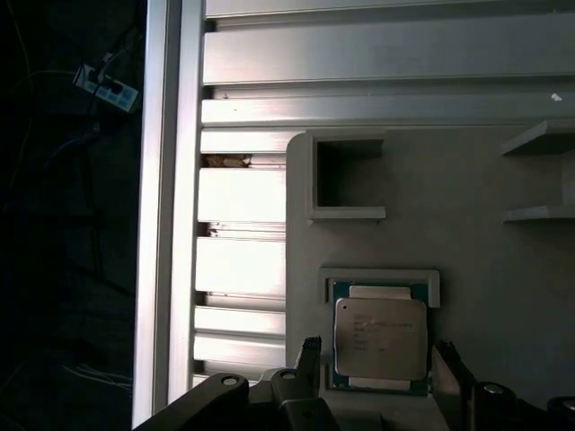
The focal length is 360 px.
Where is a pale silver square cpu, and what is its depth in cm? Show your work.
Pixel: (380, 332)
Endpoints: (334, 337), (426, 340)
Apparent span = √((426 - 334)² + (340 - 337)²) = 92 px
True span ≈ 3.7 cm
Depth = focal length · true span / apparent span = 360 · 3.7 / 92 = 14.5 cm
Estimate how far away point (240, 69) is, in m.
0.20
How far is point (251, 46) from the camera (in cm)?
19.8
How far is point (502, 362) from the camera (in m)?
0.15
